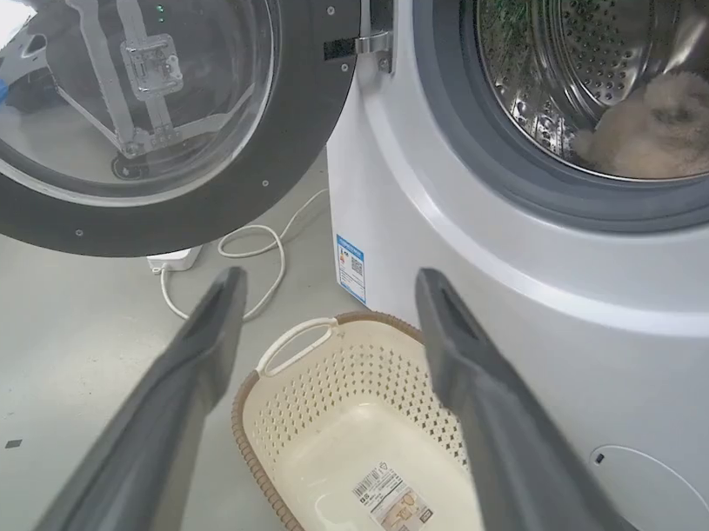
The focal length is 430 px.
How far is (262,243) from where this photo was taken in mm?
929

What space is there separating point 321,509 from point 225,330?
1.622ft

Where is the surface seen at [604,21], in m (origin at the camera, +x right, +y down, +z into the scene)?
(0.360, -0.353, 0.623)

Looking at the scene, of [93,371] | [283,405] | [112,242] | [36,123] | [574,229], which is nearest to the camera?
[36,123]

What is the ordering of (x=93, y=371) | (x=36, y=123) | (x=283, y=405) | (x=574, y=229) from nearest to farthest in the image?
(x=36, y=123)
(x=574, y=229)
(x=283, y=405)
(x=93, y=371)

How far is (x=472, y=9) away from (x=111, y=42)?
1.129ft

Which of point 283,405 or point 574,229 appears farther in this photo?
point 283,405

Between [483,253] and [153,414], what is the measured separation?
0.447 m

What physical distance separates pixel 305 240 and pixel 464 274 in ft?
1.642

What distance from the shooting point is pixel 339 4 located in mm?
411

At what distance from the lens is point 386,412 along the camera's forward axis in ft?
1.947

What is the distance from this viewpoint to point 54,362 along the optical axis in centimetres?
68.0

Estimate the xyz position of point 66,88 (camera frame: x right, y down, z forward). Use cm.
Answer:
(-23.3, -14.4, 31.9)

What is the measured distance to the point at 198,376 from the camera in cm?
7.8

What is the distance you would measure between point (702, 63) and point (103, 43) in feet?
2.296

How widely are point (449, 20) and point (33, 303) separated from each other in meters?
0.888

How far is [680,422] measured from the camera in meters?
0.369

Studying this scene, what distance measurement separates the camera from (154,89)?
33.7cm

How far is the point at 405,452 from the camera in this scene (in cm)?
55.5

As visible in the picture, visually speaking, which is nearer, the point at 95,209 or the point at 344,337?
the point at 95,209

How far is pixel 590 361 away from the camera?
415 millimetres

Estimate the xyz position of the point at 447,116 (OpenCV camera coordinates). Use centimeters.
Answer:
(9.5, -15.4, 44.5)

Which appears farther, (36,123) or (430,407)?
(430,407)
